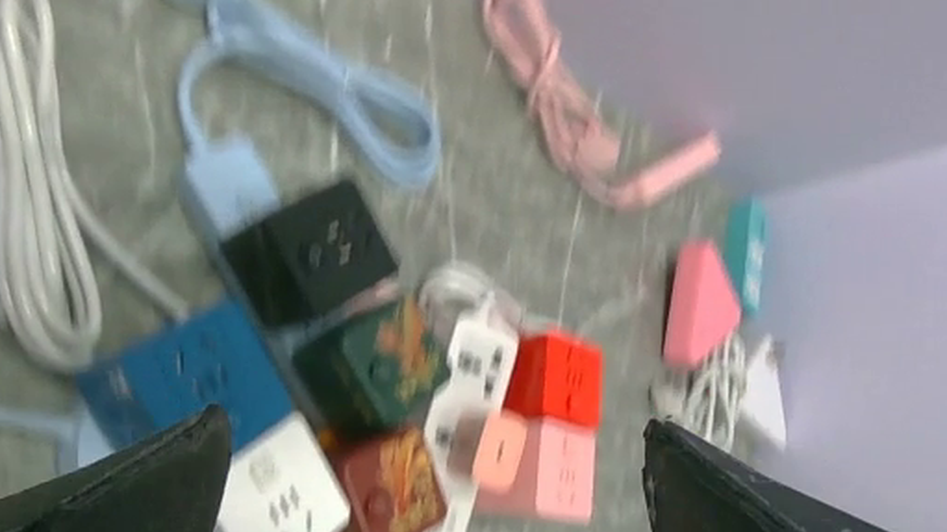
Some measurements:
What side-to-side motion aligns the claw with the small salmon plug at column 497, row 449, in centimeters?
2.4 centimeters right

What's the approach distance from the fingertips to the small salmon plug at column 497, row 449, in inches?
~5.5 inches

